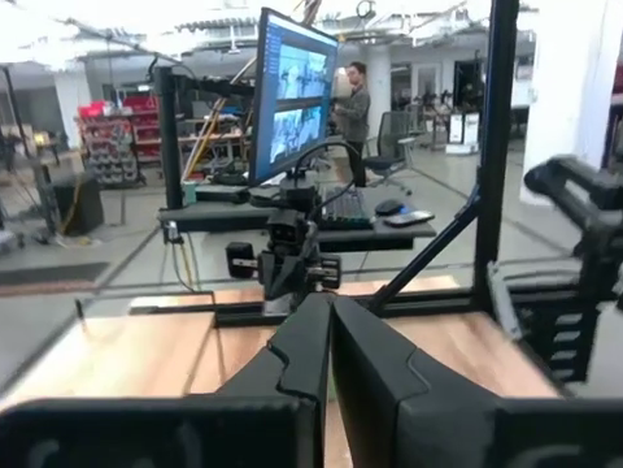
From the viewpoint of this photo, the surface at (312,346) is 7.5 cm away.
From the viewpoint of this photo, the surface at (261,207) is 64.9 cm away.
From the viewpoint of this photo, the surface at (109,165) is 410.6 cm away.
